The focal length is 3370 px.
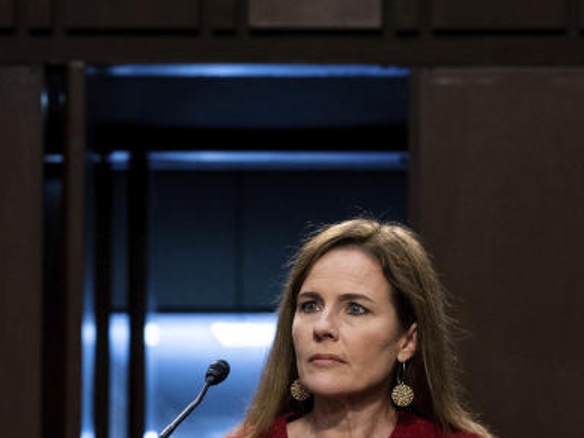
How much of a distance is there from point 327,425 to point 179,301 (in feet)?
29.2

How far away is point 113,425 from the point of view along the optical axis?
14353mm

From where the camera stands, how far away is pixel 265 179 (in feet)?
49.4

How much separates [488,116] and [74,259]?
1469 mm

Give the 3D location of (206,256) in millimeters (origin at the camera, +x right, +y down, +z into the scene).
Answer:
(-378, 167, 14969)

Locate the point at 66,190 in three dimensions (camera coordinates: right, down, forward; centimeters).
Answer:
(-76, -10, 1136)

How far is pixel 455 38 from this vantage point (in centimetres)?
1133

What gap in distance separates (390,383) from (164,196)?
8.89 m

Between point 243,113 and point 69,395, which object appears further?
point 243,113

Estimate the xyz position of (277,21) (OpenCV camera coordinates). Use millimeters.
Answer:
(-48, -657, 11235)

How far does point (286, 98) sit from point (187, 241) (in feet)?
8.34

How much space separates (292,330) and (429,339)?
9.7 inches

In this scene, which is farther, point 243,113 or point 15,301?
point 243,113

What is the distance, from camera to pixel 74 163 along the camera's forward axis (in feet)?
37.3

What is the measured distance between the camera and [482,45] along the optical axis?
1132 cm

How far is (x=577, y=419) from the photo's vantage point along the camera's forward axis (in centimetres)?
1112

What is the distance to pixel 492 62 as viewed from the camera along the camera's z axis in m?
11.3

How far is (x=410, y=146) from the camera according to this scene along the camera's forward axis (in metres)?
11.3

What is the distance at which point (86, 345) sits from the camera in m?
11.5

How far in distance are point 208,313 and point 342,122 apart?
157 centimetres
